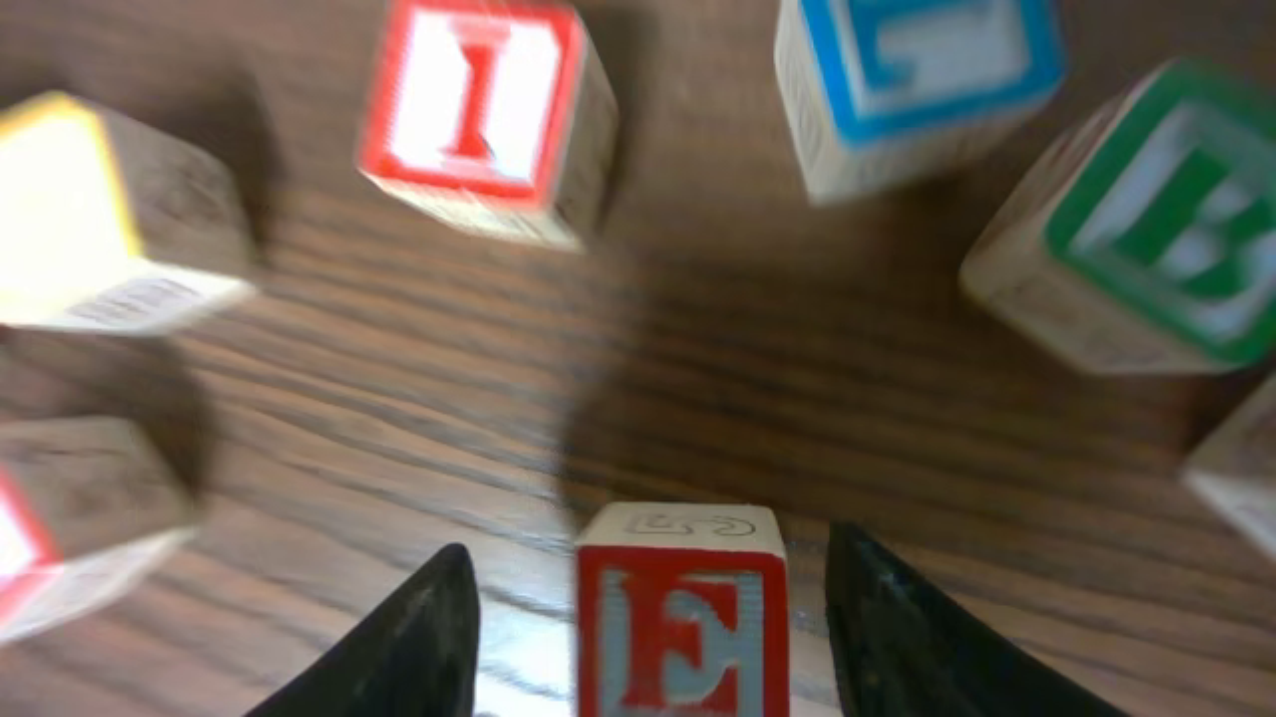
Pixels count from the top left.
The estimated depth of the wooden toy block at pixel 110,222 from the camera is 10 cm.
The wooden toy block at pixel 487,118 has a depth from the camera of 10 cm.
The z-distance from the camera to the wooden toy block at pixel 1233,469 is 11 cm.
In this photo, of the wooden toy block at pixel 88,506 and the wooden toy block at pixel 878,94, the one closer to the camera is the wooden toy block at pixel 878,94.
